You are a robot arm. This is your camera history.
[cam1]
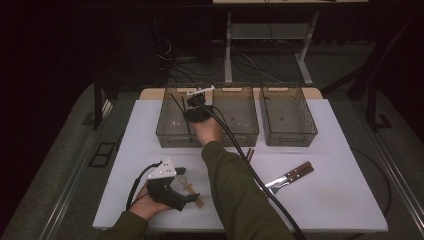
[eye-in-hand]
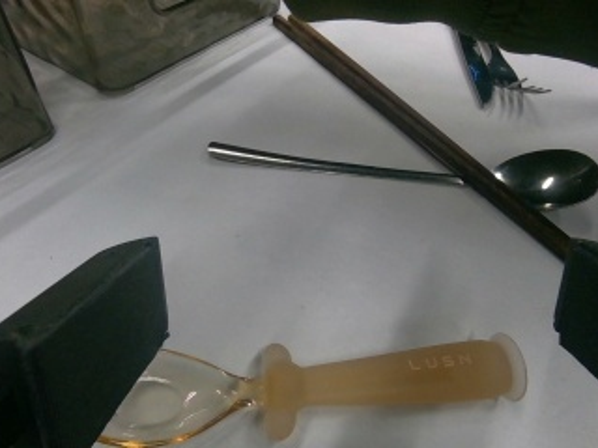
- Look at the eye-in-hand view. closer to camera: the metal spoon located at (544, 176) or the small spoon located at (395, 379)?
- the small spoon
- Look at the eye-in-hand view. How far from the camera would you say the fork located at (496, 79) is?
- 10.3 in
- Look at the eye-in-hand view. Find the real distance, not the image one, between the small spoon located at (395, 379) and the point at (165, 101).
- 6.8 in
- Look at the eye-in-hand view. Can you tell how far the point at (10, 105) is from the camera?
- 6.5 in
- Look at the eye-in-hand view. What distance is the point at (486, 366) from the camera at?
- 4.7 in
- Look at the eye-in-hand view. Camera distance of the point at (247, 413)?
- 4.8 in
